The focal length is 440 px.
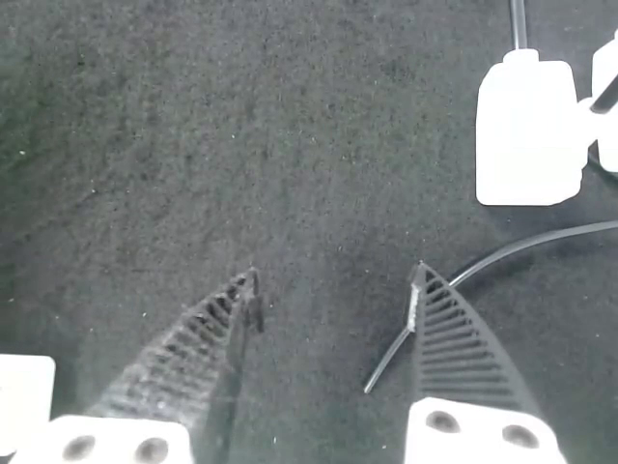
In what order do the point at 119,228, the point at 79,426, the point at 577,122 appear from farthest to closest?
1. the point at 119,228
2. the point at 577,122
3. the point at 79,426

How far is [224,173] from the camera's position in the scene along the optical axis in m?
0.171

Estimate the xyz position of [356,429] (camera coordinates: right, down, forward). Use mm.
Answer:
(19, 72, 155)

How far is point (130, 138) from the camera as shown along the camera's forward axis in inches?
6.88

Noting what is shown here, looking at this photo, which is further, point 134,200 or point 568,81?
point 134,200

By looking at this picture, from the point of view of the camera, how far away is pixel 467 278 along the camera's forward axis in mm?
161

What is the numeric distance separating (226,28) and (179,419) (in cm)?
15.3

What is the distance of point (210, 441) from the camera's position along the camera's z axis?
0.273 ft

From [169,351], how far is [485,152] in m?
0.129

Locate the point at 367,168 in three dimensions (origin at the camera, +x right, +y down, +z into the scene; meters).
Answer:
(0.025, -0.022, 0.169)

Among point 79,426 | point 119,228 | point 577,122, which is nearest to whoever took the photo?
point 79,426

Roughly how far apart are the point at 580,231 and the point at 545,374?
0.175 feet

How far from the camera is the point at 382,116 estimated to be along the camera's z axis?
0.172 meters

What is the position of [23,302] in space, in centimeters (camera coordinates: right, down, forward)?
(-10.7, 2.9, 16.7)

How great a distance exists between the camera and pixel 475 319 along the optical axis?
104 millimetres

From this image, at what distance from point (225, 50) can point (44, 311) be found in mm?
123

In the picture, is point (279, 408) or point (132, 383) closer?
point (132, 383)

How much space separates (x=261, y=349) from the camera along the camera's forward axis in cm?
16.1

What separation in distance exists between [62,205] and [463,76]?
0.165m

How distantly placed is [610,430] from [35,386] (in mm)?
206

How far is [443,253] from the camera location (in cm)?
16.3

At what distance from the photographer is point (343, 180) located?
6.64 inches

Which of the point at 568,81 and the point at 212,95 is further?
the point at 212,95
